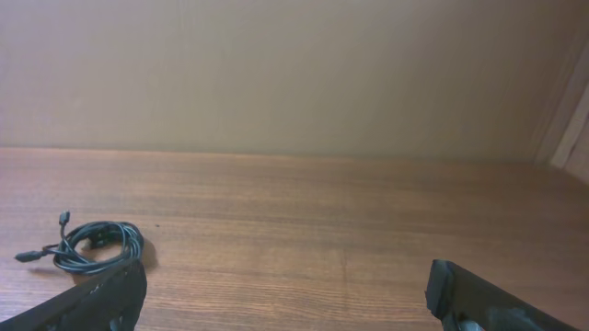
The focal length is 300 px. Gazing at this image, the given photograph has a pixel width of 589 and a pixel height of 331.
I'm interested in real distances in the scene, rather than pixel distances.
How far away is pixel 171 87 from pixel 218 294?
1.423ft

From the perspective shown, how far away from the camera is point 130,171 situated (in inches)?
21.79

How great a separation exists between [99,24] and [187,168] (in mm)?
308

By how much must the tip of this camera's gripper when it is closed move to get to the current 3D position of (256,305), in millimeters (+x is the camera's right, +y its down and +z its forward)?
(-35, 106, 202)

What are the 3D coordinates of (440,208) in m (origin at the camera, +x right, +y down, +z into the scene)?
(0.229, 0.067, 0.458)

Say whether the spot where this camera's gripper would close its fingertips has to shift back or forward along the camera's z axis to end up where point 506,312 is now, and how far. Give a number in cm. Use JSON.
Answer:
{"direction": "back", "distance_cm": 3.1}

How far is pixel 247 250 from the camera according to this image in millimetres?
368

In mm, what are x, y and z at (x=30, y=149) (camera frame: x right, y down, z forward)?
(-562, -33, 637)

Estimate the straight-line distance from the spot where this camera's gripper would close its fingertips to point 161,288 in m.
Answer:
0.28

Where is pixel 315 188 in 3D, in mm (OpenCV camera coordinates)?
(40, 41, 507)

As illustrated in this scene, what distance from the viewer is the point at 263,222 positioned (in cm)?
42.1

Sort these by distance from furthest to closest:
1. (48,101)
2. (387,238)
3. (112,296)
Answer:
(48,101) → (387,238) → (112,296)

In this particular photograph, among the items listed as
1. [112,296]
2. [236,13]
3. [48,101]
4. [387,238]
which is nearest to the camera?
[112,296]

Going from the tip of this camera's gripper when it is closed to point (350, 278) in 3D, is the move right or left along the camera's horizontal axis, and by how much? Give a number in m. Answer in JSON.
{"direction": "right", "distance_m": 0.065}

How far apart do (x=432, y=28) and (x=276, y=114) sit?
323 millimetres

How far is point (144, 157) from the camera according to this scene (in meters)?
0.61

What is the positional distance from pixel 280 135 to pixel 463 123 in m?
0.37

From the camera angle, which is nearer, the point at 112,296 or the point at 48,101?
the point at 112,296

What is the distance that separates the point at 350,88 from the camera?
0.58 m

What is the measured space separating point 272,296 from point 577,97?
67.7 cm

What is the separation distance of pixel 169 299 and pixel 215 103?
0.40 meters

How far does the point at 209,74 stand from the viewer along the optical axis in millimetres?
575

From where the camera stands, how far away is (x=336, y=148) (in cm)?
63.2

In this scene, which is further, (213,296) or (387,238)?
(387,238)

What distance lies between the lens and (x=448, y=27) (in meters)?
0.52

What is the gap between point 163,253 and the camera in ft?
1.18

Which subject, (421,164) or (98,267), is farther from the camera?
(421,164)
